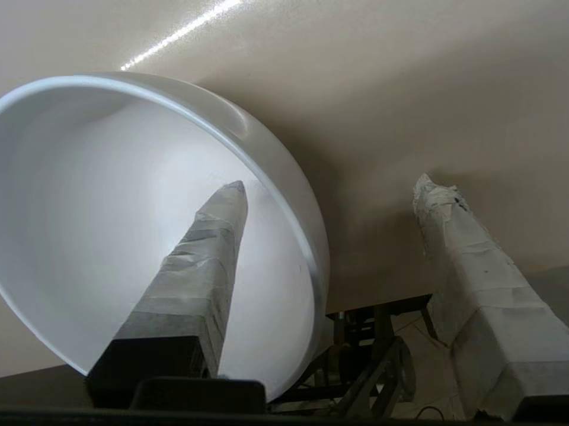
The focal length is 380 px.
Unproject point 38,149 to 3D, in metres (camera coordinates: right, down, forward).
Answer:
(-0.083, -0.021, 0.132)

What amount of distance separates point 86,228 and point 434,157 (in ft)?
0.438

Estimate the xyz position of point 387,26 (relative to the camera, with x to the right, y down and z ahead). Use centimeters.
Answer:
(3.3, -6.0, 12.2)

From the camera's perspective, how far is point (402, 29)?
12.1cm

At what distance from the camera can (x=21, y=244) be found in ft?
0.454

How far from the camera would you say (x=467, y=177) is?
135 millimetres

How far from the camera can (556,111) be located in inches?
4.62

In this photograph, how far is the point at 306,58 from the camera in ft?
0.439

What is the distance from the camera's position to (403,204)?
147mm

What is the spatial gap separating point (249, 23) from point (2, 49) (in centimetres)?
11.6

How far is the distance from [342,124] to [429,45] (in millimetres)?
39

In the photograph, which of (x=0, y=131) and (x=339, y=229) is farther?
(x=339, y=229)

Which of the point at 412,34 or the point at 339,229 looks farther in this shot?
the point at 339,229

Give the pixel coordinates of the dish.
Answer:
[99,236]

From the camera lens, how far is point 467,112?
125mm

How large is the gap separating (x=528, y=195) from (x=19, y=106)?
0.162m

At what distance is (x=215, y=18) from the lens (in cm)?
13.7
